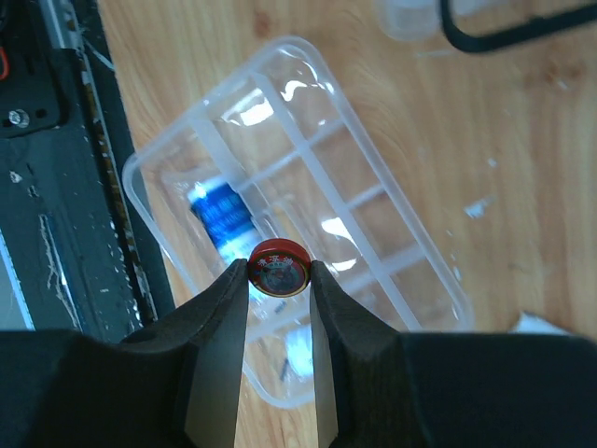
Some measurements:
pixel column 131, row 53 camera range (centimeters):
25.3
pixel column 347, row 263 camera range (centimeters):
24.6
pixel column 478, row 203 camera range (centimeters):
21.6
pixel column 78, row 49 camera range (centimeters):
27.8
pixel column 112, row 109 camera range (centimeters):
28.9
pixel column 15, row 24 camera range (centimeters):
26.1
depth at pixel column 483, row 56 (centimeters):
19.8
